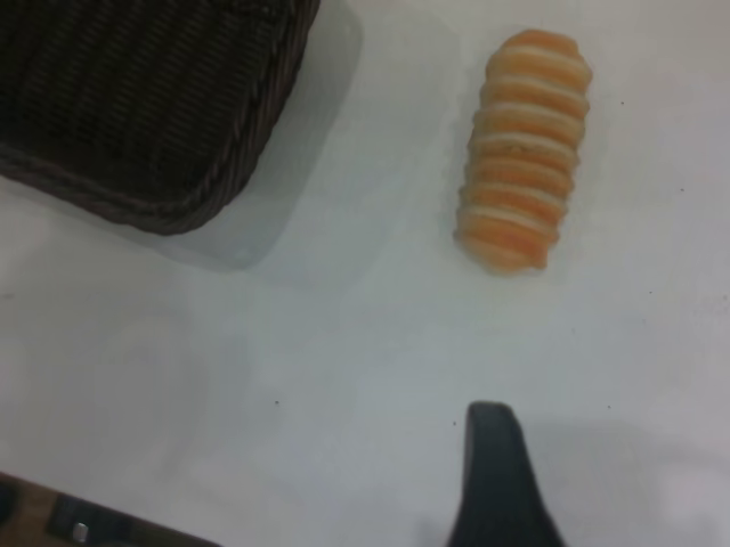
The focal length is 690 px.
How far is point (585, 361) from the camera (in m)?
0.404
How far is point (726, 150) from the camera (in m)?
0.422
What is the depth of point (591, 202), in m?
0.424
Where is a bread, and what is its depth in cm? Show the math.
Position in the image: (525, 147)
Endpoints: (499, 271), (547, 32)
Span in the image = √((547 − 499)² + (271 − 32)²) = 244 px
Physical span ≈ 14.8 cm
Distance = focal length × physical span / span in the image = 690 × 14.8 / 244 = 41.9 cm
